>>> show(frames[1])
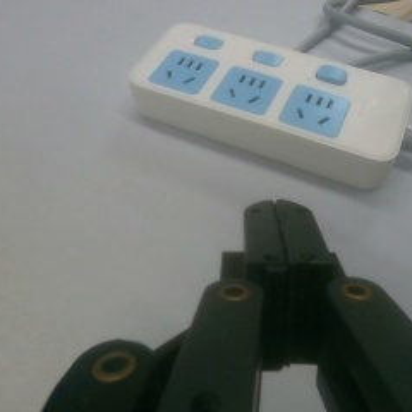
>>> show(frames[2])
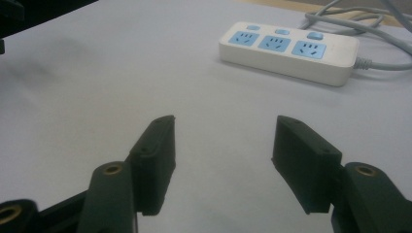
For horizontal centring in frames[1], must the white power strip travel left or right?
Left.
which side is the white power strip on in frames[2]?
Right.
